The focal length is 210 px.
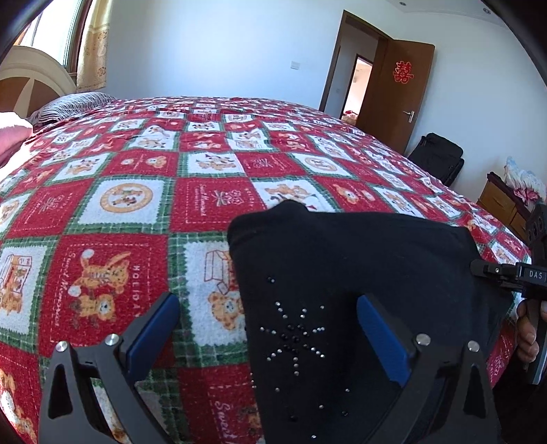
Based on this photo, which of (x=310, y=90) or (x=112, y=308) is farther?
(x=310, y=90)

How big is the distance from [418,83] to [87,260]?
2.92 meters

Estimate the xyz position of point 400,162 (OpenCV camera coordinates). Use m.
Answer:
(0.428, -0.206, 0.601)

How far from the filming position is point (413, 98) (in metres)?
1.77

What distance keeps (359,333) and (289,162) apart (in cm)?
26.3

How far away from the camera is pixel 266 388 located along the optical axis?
8.1 centimetres

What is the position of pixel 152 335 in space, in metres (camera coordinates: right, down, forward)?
(-0.052, 0.048, 0.070)

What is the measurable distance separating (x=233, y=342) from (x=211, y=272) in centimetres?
4.8

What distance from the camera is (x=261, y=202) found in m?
0.21

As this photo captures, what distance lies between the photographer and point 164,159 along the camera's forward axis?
245 millimetres

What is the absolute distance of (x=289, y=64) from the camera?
1.90 metres

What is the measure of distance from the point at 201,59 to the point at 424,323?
2.43 meters

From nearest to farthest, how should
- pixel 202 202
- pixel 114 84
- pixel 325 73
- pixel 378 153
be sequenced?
1. pixel 202 202
2. pixel 378 153
3. pixel 114 84
4. pixel 325 73

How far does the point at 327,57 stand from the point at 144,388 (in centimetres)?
285.3

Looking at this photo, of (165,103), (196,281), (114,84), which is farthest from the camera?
(114,84)

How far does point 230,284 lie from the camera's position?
4.89 inches

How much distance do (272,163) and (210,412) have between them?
0.29 metres

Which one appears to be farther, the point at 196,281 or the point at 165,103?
the point at 165,103

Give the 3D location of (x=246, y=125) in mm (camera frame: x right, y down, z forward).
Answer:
(-64, -241, 487)

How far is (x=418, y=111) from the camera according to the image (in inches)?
70.48

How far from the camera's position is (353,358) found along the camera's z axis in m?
0.09

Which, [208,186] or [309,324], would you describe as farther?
[208,186]

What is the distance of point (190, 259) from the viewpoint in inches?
5.14
